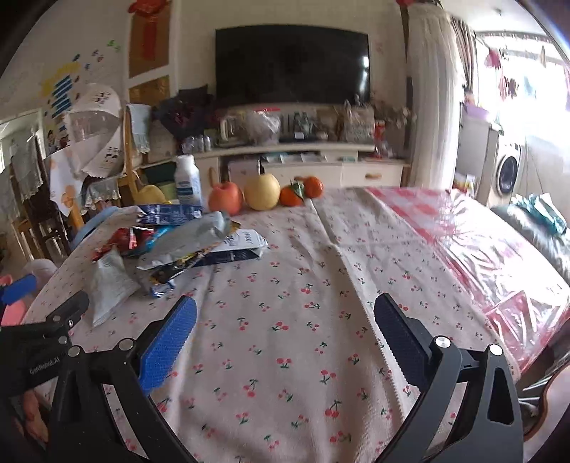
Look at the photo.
Q: Depth to the point at (303, 82), please. Round it.
A: The range from the camera to the point at (303, 82) is 54 inches.
Q: distance the point at (395, 147) and the point at (211, 204)
Round it.
A: The 3D distance between the point at (395, 147) and the point at (211, 204) comes to 67 inches.
Q: Nearer to camera: the point at (395, 147), or the point at (211, 204)?
A: In the depth comparison of the point at (395, 147) and the point at (211, 204), the closer one is the point at (211, 204).
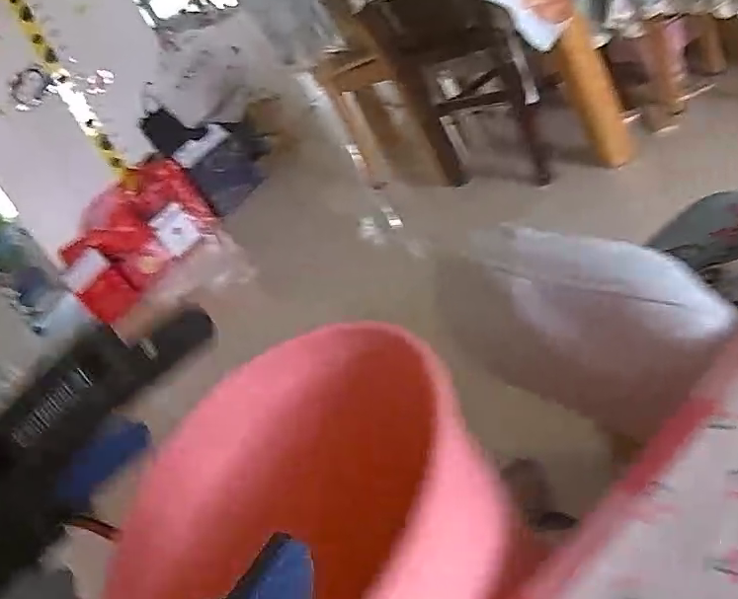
Q: Depth to the point at (587, 252), please. Round it.
A: The range from the camera to the point at (587, 252) is 13 inches.
Q: distance the point at (587, 252) and the point at (452, 124)
Round it.
A: The 3D distance between the point at (587, 252) and the point at (452, 124) comes to 57 inches.
Q: Nearer to camera: the point at (322, 256), or the point at (635, 204)?
A: In the depth comparison of the point at (322, 256) and the point at (635, 204), the closer one is the point at (635, 204).
